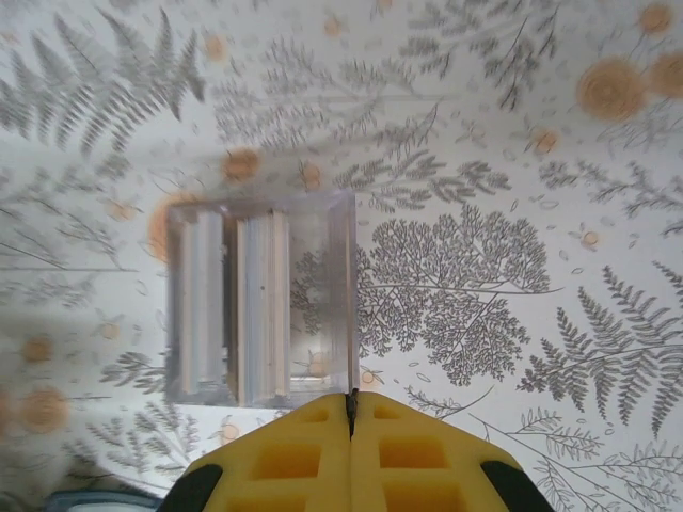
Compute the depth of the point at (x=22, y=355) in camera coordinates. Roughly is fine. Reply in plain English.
Looking through the camera, the point at (x=22, y=355) is about 26cm away.

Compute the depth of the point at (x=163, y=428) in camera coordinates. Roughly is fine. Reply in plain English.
Looking through the camera, the point at (x=163, y=428) is about 25cm away.

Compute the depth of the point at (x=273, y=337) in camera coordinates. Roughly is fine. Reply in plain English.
Looking through the camera, the point at (x=273, y=337) is about 19cm away.

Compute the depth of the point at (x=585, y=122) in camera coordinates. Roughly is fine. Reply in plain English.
Looking through the camera, the point at (x=585, y=122) is about 26cm away.

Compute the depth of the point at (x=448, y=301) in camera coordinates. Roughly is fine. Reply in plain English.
Looking through the camera, the point at (x=448, y=301) is about 25cm away.

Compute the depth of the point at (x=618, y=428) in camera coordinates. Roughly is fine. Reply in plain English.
Looking through the camera, the point at (x=618, y=428) is about 24cm away.

